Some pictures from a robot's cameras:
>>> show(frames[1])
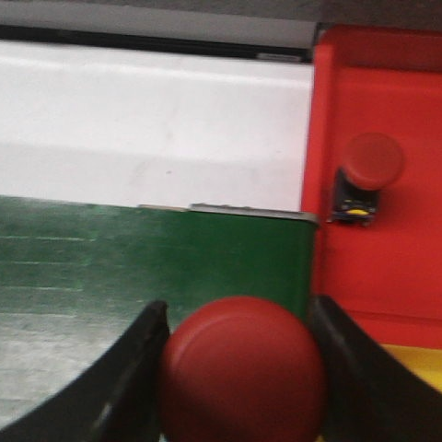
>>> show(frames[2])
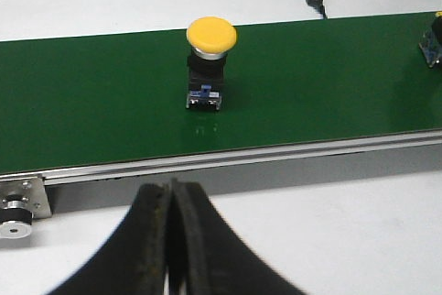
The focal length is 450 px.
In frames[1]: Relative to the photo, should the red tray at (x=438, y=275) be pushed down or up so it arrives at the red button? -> up
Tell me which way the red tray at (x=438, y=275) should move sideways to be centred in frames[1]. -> left
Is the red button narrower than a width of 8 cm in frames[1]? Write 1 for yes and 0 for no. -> 1
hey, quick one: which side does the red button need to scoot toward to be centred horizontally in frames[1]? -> left
